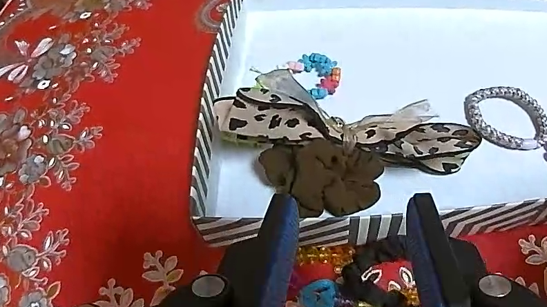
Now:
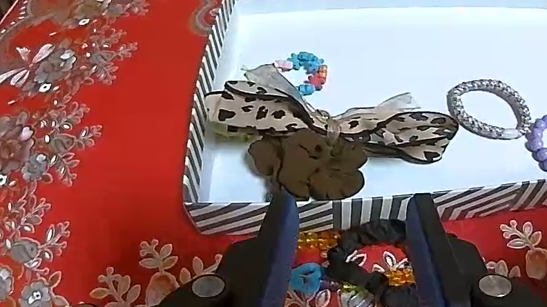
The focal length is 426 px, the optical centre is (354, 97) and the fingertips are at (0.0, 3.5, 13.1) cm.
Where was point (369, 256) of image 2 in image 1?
[384, 272]
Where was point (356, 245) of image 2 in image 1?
[372, 263]
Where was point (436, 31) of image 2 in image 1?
[452, 34]
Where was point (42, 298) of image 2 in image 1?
out of view
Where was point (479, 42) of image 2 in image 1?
[496, 47]
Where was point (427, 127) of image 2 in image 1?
[448, 138]
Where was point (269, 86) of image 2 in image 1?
[282, 92]
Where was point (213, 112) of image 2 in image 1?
[224, 120]
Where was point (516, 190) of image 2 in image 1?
[538, 206]
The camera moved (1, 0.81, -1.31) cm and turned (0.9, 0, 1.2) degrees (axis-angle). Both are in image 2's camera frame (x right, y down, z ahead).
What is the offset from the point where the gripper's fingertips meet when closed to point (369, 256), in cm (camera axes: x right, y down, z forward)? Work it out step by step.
Match in image 1: (384, 272)
Lens distortion: too large to triangulate
Depth: about 22.5 cm
Right of the camera: about 0.8 cm
Down from the camera: about 8.8 cm
From the fingertips = (right, down, depth) - fingertips = (0.8, 8.8, 22.5) - (0.0, 3.5, 13.1) = (0.8, 5.3, 9.4) cm
Would the fingertips close on that exact spot? no
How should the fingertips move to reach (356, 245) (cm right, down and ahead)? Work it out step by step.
Match in image 1: (372, 263)
Lens distortion: too large to triangulate
Depth: about 21.6 cm
Right of the camera: about 0.1 cm
Down from the camera: about 7.9 cm
From the fingertips = (right, down, depth) - fingertips = (0.1, 7.9, 21.6) - (0.0, 3.5, 13.1) = (0.1, 4.4, 8.5) cm
Would the fingertips close on that exact spot? no
